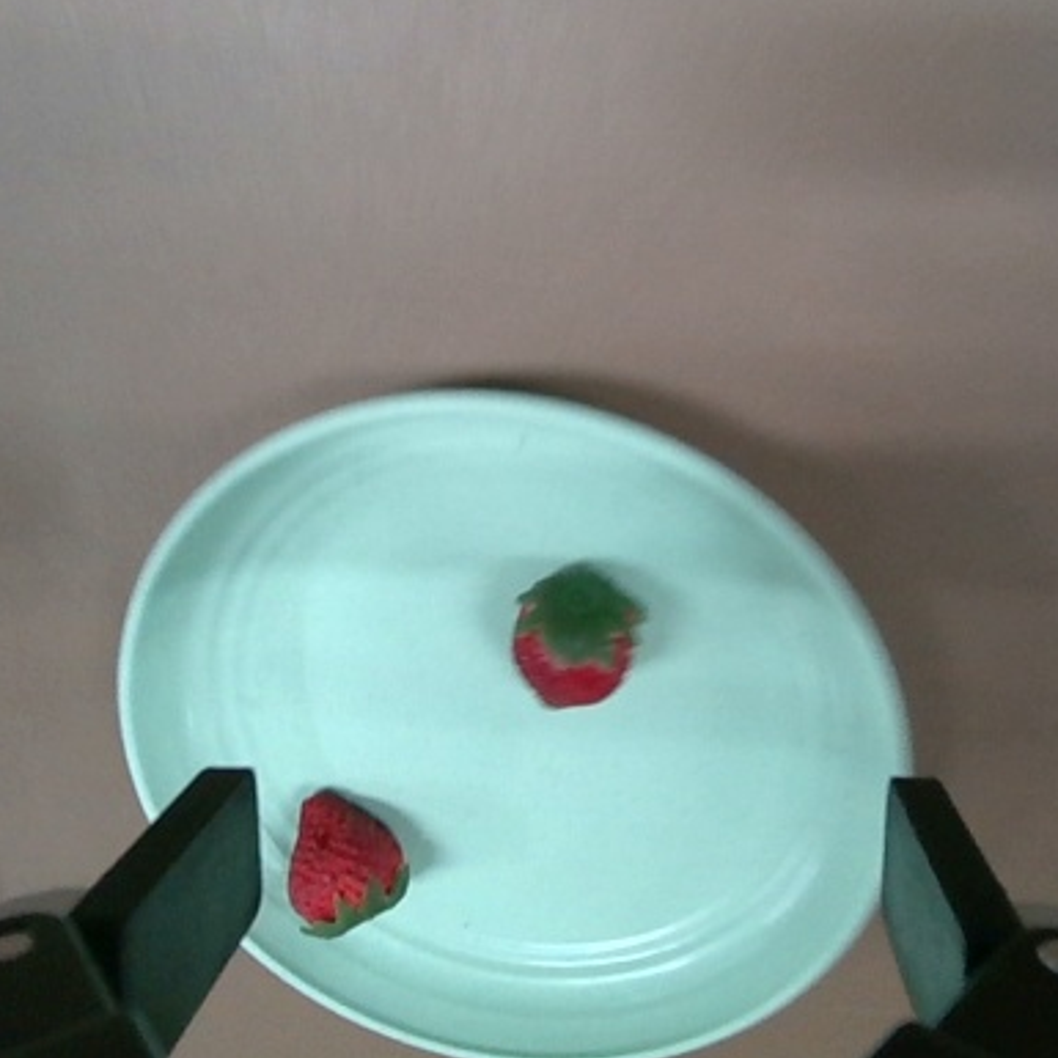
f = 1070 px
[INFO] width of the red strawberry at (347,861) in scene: 2.8 centimetres
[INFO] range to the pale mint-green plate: 29.2 centimetres
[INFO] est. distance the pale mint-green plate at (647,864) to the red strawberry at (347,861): 8.1 centimetres
